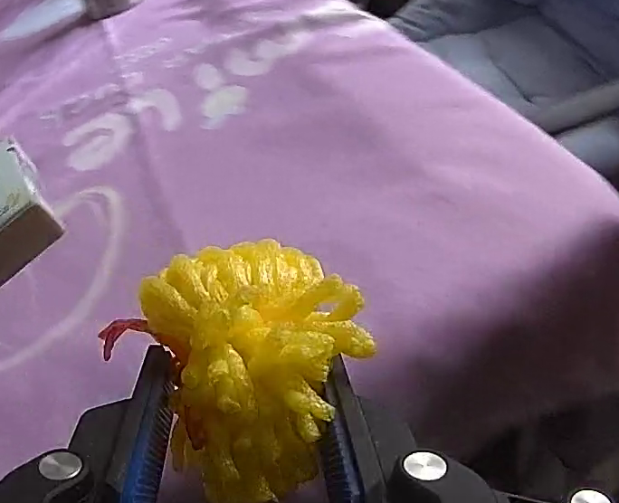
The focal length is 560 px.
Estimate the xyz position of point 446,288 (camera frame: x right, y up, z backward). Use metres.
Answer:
(0.051, -0.014, -0.204)

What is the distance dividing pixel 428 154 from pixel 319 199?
0.185 ft

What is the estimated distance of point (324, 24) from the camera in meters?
0.371

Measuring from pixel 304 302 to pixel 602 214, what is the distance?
159mm

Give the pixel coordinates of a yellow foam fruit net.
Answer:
(257, 355)

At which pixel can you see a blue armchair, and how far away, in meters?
(587, 2), 0.689 meters

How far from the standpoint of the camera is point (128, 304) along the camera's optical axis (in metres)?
0.239

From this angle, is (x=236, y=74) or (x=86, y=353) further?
(x=236, y=74)

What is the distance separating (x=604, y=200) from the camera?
0.213m

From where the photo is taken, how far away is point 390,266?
0.714ft

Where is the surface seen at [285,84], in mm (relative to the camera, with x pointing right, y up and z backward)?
(-14, 102, -332)

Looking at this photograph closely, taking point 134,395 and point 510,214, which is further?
point 510,214

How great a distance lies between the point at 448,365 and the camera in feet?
0.636

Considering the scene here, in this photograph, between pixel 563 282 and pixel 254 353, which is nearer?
pixel 254 353

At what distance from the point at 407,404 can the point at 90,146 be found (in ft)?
0.884

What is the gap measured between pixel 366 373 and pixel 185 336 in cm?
10.1

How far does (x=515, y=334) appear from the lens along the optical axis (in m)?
0.197

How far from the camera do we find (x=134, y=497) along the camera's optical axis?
0.076 m

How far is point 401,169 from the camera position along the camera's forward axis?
0.254m
